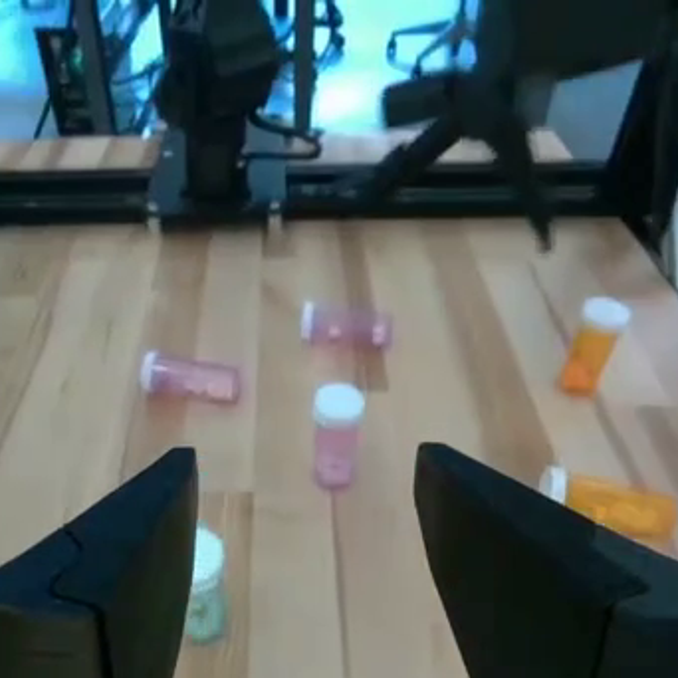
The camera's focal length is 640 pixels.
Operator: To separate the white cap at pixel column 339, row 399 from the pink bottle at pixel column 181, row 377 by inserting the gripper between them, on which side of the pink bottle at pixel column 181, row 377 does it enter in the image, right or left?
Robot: Right.
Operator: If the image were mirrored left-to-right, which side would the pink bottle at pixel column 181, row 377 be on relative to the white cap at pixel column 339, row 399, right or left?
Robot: Right.
